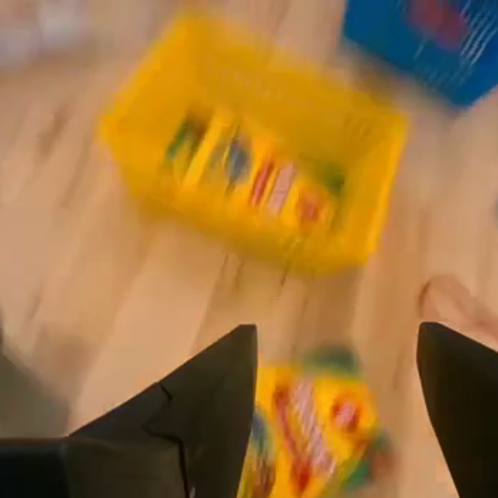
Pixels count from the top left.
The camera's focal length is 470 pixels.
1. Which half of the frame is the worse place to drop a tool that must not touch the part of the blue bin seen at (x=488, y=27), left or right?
Right
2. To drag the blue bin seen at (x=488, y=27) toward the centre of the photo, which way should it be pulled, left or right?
Left
